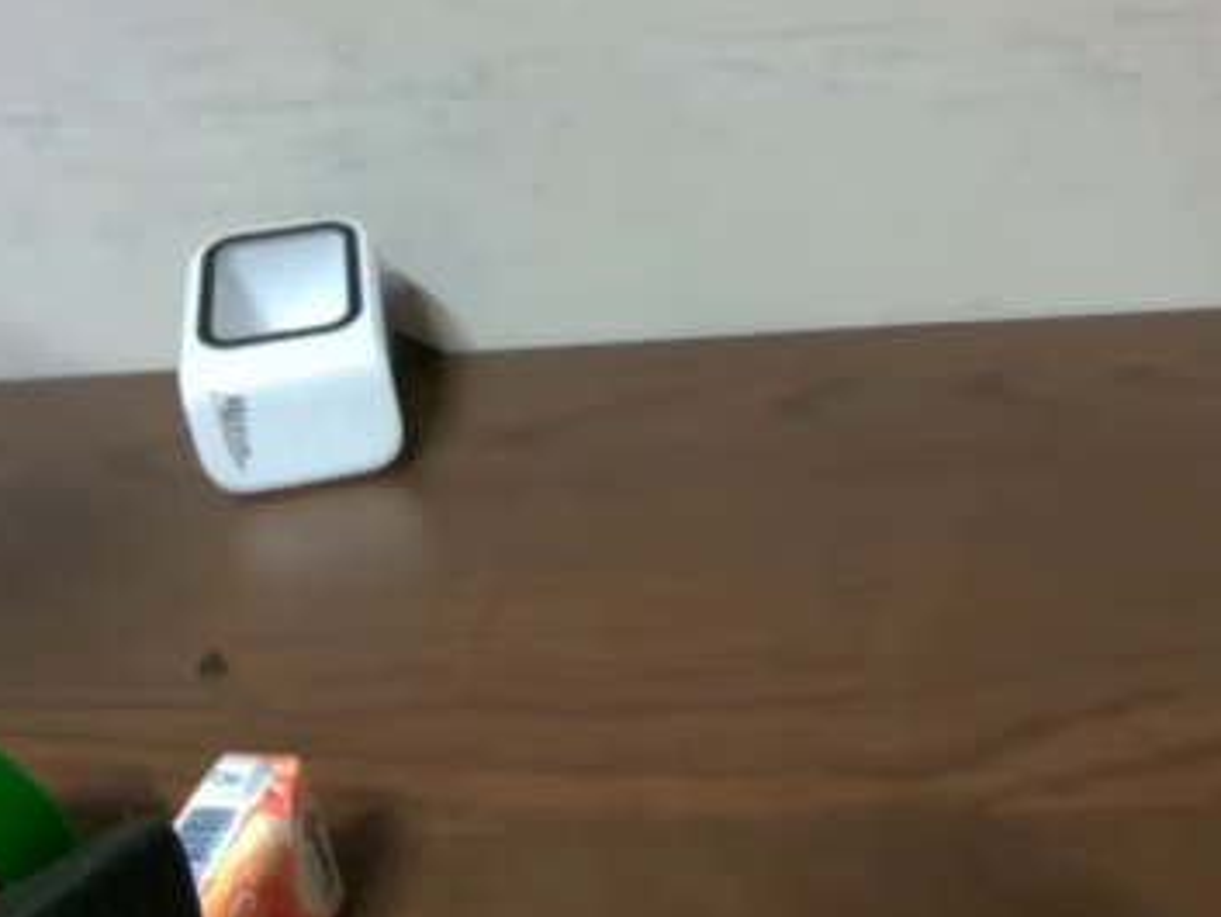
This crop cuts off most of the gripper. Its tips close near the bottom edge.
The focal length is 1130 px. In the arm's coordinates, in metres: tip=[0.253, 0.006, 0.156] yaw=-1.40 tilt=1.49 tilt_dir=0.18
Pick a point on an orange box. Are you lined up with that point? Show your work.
Orange box: at (250, 828)
Going straight down, the gripper lands: below the picture
Gap right in the picture ≈ -0.125 m
Gap up in the picture ≈ 0.119 m
Picture right, in the arm's axes = (cos(yaw), sin(yaw)) = (cos(-1.40), sin(-1.40)) = (0.170, -0.985)
Picture up, in the arm's axes = (-sin(yaw), cos(yaw)) = (0.985, 0.170)
Move = gap right * picture right + gap up * picture up = -0.125 * (0.170, -0.985) + 0.119 * (0.985, 0.170) = (0.096, 0.143) m
New position = tip + move = (0.253, 0.006) + (0.096, 0.143) = (0.349, 0.149) m
Length of the move = sqrt(0.096^2 + 0.143^2) = 0.172 m
Lined up (within 0.02 m)? 0.172 >= 0.02, so no
